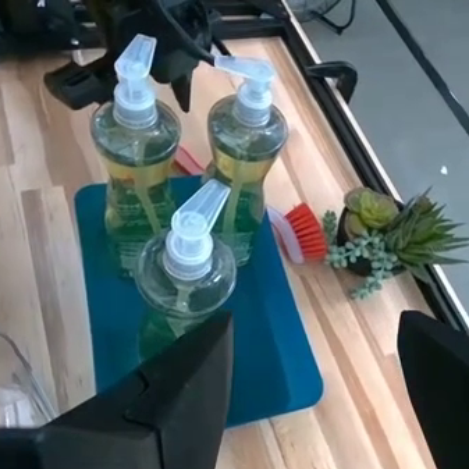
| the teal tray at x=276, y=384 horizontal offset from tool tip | 15 millimetres left |
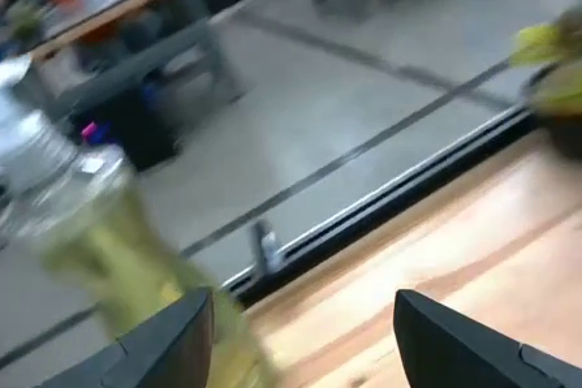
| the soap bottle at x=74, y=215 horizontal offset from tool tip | 98 millimetres left |
